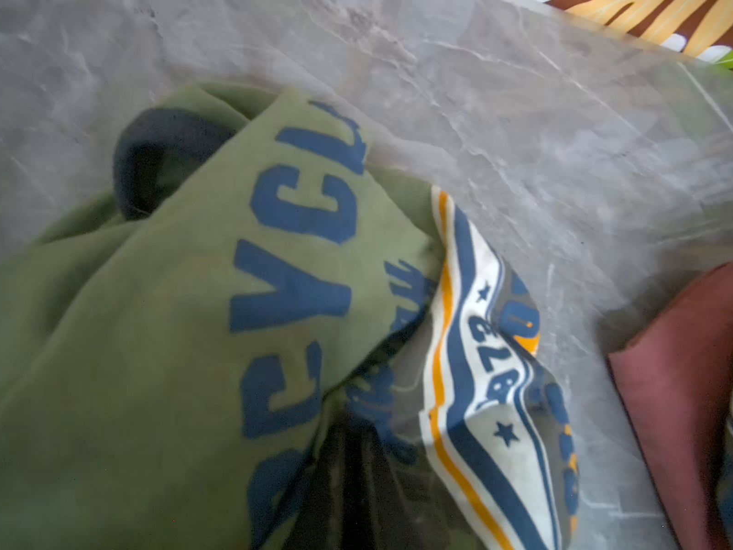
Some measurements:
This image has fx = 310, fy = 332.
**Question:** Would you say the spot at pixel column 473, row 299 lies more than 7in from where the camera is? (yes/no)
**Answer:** No

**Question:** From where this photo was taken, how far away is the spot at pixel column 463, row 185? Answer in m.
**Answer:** Around 0.178m

